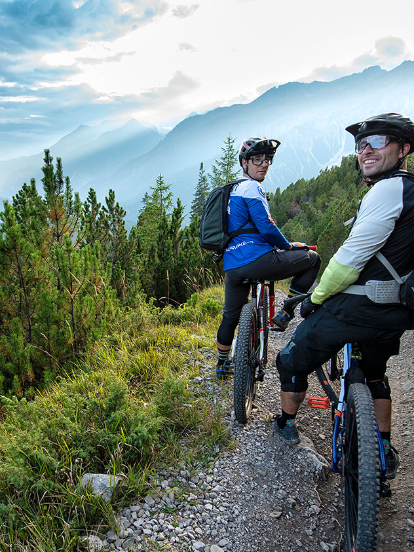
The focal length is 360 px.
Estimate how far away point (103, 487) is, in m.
2.43
